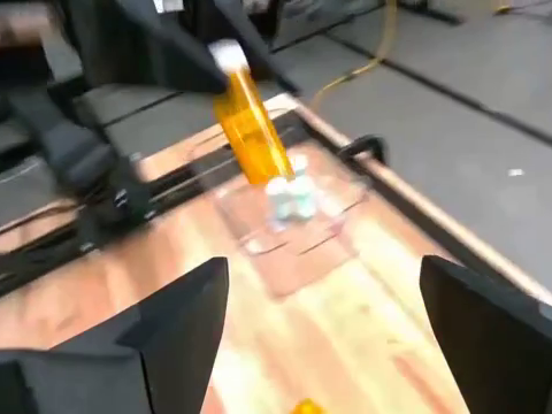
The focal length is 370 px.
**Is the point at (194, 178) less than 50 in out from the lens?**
yes

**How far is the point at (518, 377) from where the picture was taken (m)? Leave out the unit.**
0.065

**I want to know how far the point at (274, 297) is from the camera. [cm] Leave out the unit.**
47.5

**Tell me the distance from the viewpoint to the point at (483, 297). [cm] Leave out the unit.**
7.5

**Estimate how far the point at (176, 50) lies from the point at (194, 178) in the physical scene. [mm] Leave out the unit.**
505

